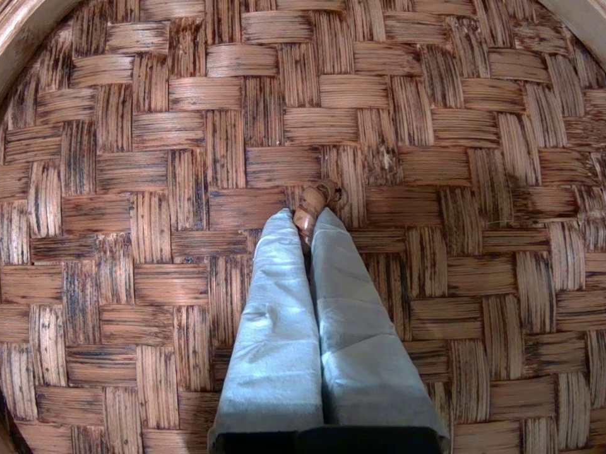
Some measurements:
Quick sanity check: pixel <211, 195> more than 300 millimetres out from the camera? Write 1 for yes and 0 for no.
0
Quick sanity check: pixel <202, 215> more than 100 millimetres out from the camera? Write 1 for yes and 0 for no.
1
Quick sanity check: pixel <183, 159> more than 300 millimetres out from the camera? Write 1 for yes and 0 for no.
0
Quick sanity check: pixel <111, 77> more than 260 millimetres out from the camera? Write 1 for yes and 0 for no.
0
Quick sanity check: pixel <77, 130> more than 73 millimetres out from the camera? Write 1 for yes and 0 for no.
1
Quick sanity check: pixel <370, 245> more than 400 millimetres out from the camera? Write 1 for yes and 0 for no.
0
